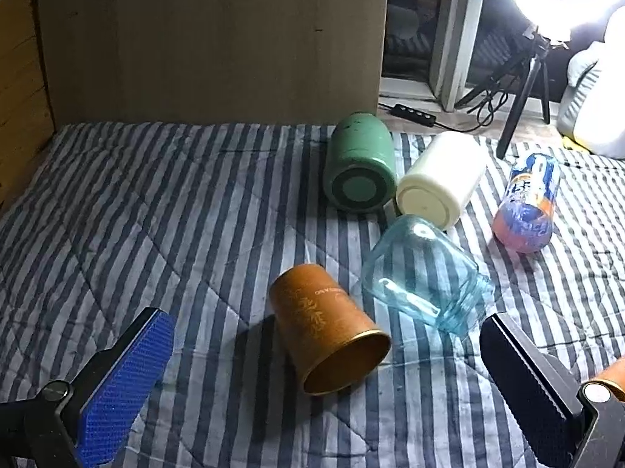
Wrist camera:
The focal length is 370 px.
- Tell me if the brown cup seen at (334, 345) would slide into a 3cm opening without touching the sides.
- No.
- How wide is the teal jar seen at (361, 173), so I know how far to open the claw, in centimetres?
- Approximately 6.9cm.
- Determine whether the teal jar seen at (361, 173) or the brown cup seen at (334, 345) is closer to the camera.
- The brown cup.
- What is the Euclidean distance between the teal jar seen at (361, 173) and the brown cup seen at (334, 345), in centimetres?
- Approximately 19.1cm.
